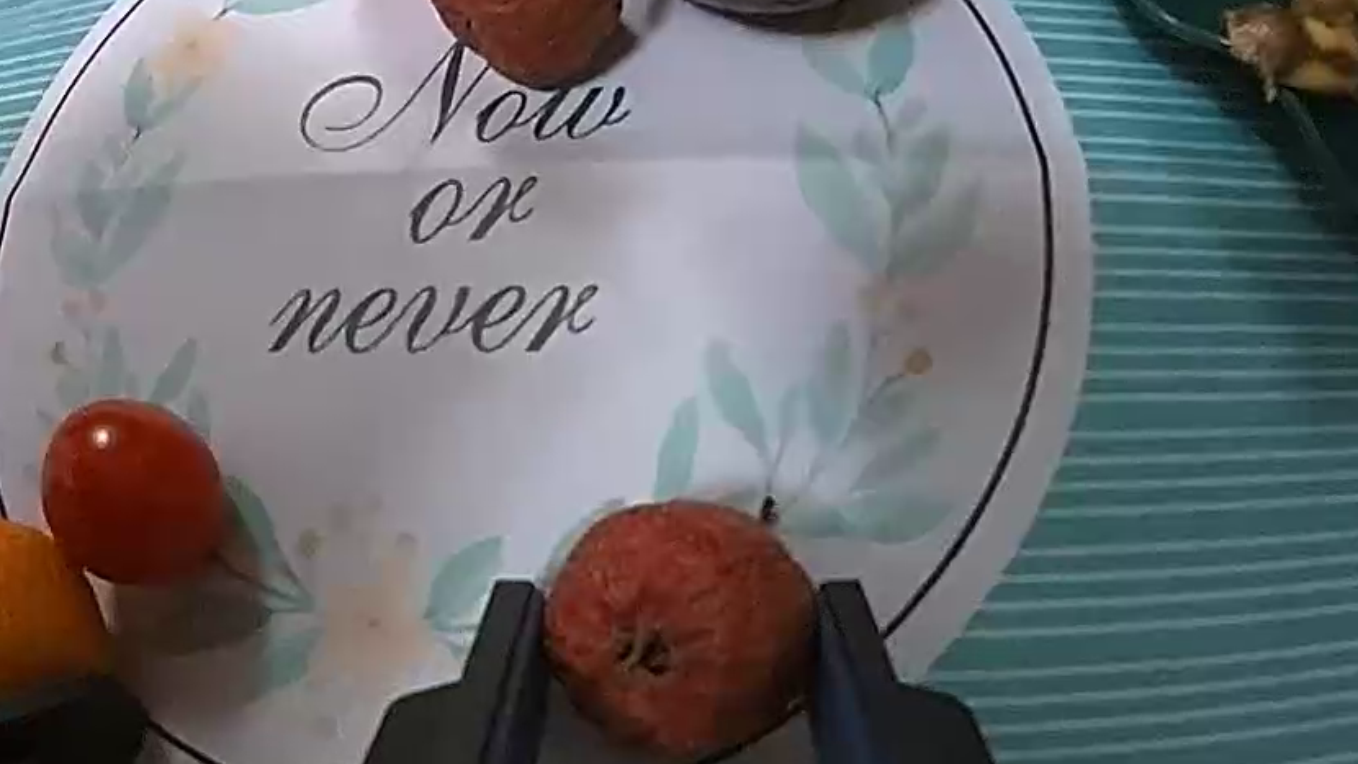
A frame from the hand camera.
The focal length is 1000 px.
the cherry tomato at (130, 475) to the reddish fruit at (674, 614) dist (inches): 3
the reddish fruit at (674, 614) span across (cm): 3
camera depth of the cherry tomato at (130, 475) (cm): 12
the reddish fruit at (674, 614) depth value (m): 0.11
